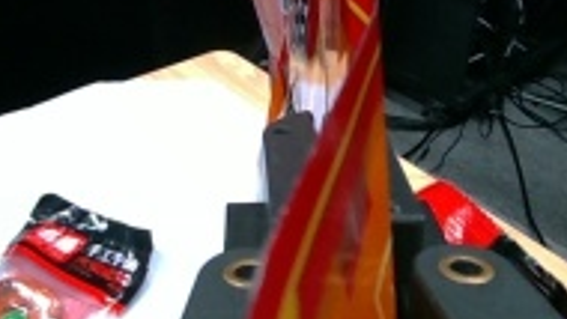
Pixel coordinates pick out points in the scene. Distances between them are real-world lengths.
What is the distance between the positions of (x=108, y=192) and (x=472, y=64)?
1.479m

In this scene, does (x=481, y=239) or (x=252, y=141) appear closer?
(x=481, y=239)

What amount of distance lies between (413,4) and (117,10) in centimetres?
78.1

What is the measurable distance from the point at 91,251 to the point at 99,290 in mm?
40

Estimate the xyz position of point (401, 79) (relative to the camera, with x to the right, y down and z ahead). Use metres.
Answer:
(0.340, -0.236, 1.887)

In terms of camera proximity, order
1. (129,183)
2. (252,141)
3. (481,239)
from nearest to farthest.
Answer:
(481,239), (129,183), (252,141)

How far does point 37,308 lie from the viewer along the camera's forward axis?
0.432 meters

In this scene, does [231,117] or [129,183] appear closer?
[129,183]

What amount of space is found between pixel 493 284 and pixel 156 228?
0.474 m

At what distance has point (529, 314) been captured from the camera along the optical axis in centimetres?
6.4

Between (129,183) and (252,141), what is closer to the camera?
(129,183)

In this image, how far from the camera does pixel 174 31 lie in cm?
162.6

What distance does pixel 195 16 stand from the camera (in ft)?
5.401

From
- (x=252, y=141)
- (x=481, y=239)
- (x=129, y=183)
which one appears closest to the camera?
(x=481, y=239)

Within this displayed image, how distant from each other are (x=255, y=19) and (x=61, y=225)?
1.359 metres

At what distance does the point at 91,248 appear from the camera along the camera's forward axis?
487 mm

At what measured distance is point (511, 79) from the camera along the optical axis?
199.0 centimetres

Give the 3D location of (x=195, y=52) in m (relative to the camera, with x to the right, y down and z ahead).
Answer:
(-0.235, -0.287, 1.707)

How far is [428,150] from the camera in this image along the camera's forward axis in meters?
1.791

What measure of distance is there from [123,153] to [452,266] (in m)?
0.554

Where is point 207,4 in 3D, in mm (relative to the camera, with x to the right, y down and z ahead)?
(-198, -403, 1653)

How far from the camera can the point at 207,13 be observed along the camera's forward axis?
1.667 metres

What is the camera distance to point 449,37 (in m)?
1.731
